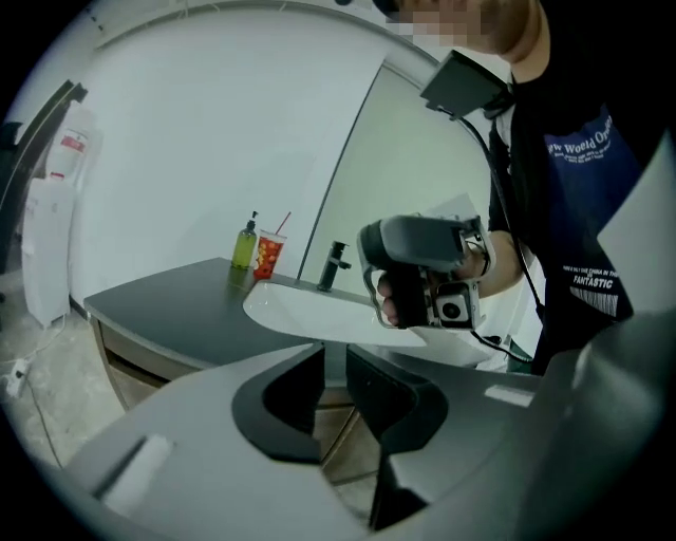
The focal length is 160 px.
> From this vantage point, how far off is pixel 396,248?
about 3.2 in
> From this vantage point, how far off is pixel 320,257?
about 31.5 in
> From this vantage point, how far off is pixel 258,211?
about 22.8 in
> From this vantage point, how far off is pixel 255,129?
about 20.4 in
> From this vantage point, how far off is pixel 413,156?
about 35.0 in
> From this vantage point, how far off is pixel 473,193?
about 42.9 in
